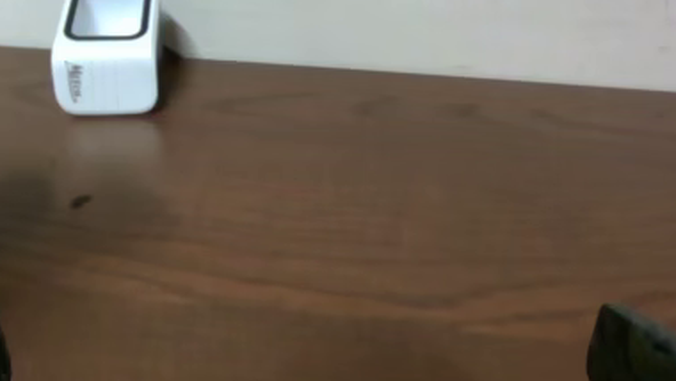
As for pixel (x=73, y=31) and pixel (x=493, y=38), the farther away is pixel (x=493, y=38).
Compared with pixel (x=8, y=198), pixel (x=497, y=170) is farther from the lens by 74 mm.
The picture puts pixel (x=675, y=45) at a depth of 575 mm.
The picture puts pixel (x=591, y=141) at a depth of 505 mm.
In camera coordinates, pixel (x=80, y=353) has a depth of 287 mm.
